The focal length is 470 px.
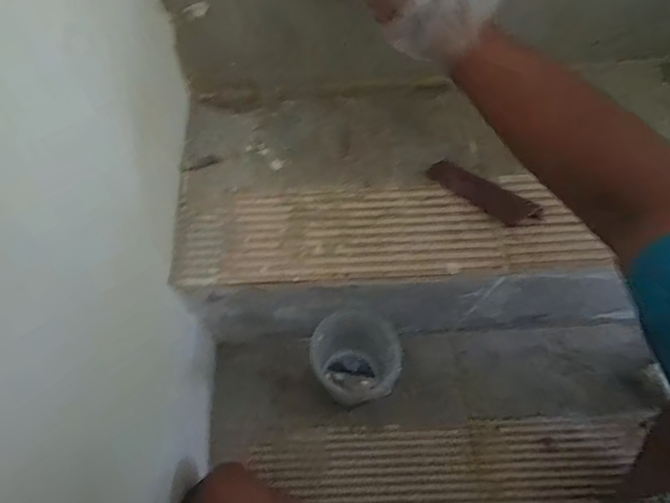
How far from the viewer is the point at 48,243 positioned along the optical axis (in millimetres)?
396

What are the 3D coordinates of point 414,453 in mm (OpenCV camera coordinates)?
(98, 250, 587)

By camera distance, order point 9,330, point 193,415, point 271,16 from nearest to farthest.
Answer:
1. point 9,330
2. point 271,16
3. point 193,415

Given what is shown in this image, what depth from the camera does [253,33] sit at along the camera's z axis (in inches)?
18.72

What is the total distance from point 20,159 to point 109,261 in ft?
0.39

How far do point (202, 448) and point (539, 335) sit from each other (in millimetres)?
464

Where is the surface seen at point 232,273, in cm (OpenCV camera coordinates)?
(-9.9, 2.1, 44.1)

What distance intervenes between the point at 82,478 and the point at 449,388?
0.44 m

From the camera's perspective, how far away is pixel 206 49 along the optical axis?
0.48 meters

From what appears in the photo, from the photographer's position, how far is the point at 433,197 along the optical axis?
19.16 inches

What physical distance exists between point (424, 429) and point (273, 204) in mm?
347

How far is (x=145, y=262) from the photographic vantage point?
18.72 inches

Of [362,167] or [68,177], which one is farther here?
[362,167]

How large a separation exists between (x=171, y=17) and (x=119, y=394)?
1.203 ft

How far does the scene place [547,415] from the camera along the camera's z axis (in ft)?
1.94

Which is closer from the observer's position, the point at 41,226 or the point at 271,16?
the point at 41,226

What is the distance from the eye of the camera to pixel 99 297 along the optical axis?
42.7 cm

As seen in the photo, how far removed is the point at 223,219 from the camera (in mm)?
469

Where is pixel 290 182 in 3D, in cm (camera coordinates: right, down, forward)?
(-4.8, -7.3, 49.0)

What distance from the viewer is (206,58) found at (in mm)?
485

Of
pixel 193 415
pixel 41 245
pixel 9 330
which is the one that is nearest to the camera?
pixel 9 330

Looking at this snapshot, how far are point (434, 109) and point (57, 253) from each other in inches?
16.28

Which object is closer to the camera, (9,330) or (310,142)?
(9,330)
